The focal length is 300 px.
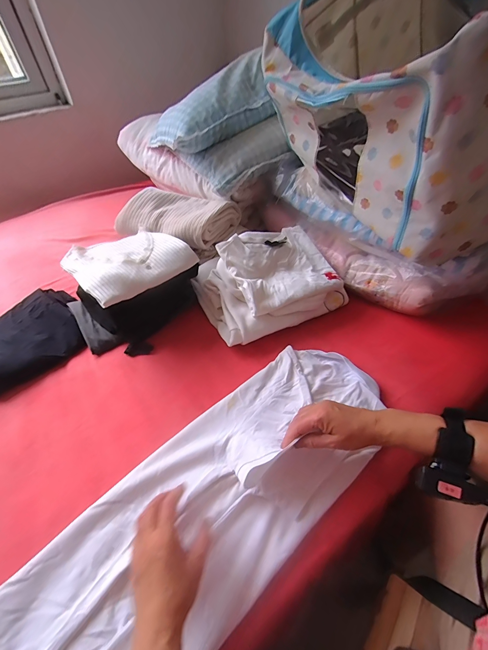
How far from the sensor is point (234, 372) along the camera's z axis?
24.62 inches

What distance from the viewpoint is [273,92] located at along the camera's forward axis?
23.65 inches

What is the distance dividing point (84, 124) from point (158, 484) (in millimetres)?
1362

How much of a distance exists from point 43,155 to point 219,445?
1.334m

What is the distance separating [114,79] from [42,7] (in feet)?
0.892

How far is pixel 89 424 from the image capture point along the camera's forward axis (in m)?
0.552

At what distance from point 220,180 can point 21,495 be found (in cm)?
74.8

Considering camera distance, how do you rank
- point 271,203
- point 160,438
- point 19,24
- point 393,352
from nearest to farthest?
point 160,438, point 393,352, point 271,203, point 19,24

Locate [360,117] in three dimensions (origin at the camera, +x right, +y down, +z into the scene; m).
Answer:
(0.204, -0.365, 0.529)

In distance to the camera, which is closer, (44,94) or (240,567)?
(240,567)

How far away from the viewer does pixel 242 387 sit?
1.960 feet

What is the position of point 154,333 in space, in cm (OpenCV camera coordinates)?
(-20.3, 1.9, 68.8)

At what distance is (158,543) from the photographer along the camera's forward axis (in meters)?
0.351

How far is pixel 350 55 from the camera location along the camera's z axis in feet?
2.271

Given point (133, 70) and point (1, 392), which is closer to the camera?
point (1, 392)

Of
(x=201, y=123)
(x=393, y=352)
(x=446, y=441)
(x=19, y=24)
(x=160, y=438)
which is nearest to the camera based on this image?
(x=446, y=441)

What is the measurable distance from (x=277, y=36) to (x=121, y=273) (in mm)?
546

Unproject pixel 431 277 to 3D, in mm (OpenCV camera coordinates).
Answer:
(397, -101, 639)

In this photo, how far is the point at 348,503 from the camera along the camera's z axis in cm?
48.9

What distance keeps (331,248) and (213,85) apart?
1.644 feet

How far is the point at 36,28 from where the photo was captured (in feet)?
3.291

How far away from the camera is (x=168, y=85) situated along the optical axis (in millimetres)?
1280

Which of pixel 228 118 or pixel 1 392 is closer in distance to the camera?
pixel 1 392
